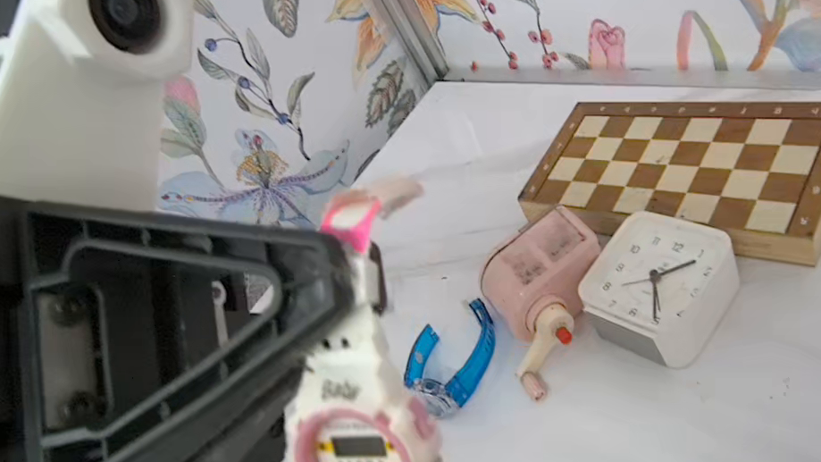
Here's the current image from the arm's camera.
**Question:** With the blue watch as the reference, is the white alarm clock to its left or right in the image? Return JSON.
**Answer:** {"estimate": "right"}

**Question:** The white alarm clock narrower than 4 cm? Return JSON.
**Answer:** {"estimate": false}

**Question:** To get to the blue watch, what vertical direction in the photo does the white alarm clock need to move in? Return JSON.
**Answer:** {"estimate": "down"}

